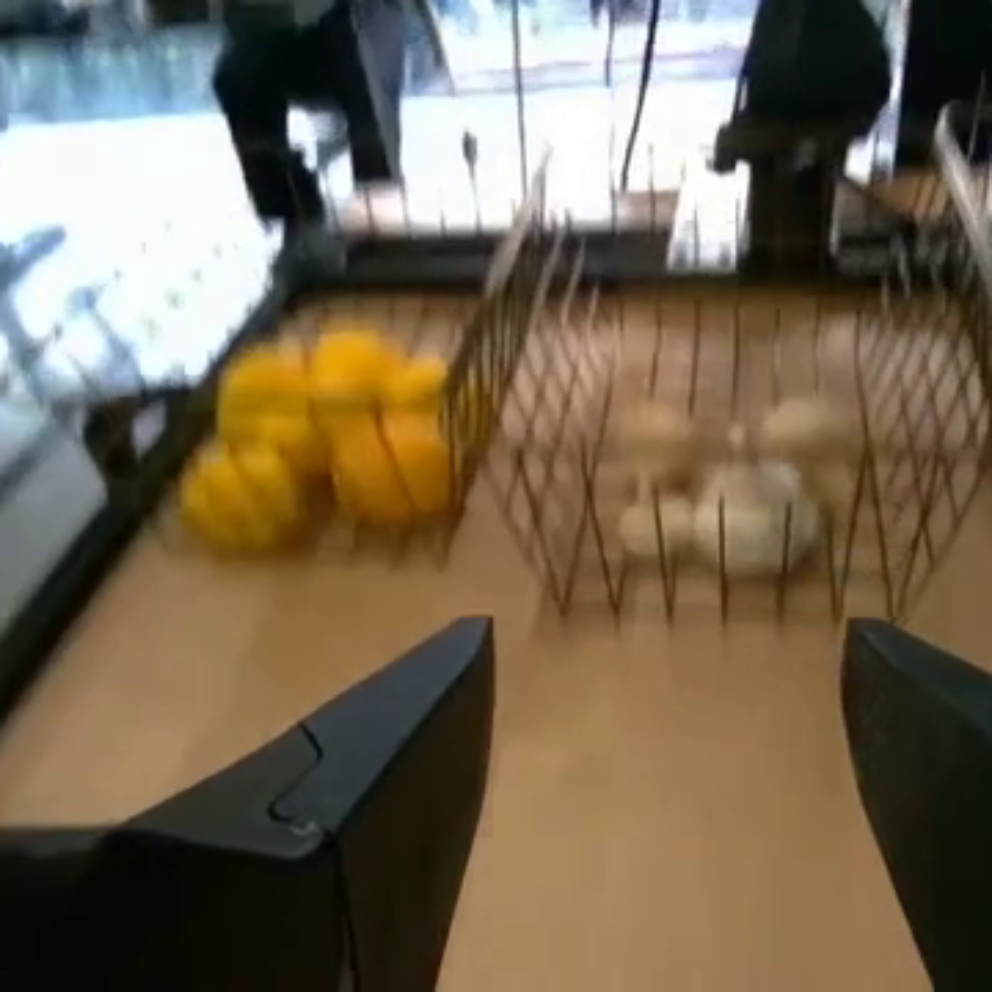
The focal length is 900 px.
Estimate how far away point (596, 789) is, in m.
0.35
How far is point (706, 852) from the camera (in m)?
0.33
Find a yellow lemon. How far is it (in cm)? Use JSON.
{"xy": [389, 453], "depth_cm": 44.9}
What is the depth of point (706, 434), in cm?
50.3
